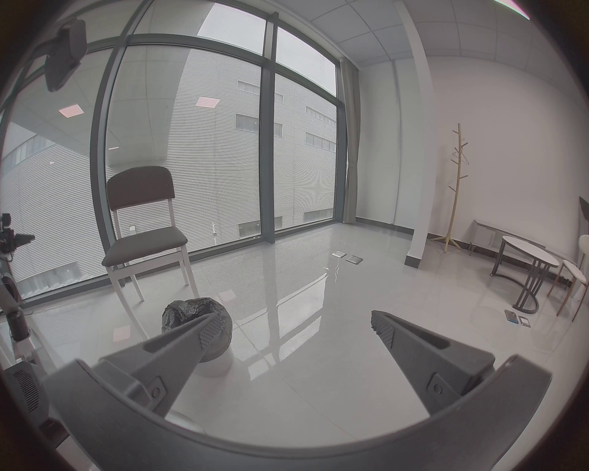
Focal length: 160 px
> What depth does the camera see point (311,249) at in m?
1.62 m
> Which one is closer to the lens, point (365,146) or point (297,300), in this image?
point (297,300)
> For this image, determine the depth of point (249,156). [m]
1.50 m
> Which one is deeper in the image, point (365,118) or point (207,105)?
point (365,118)
> Distance from point (240,288) to point (311,249) in m?
0.85 m
> I need to know: is point (240,288) over 0.7 m from the camera? True or false?
true
